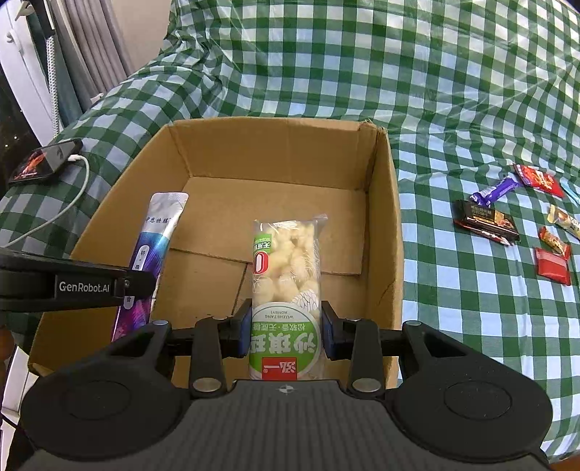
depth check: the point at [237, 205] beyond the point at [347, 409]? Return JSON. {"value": true}
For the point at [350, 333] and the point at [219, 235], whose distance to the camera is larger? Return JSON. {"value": "point at [219, 235]"}
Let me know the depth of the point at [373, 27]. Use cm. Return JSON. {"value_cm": 39.9}
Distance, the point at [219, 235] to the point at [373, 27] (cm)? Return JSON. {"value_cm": 50.3}
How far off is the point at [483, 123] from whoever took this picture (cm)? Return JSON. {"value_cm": 43.2}
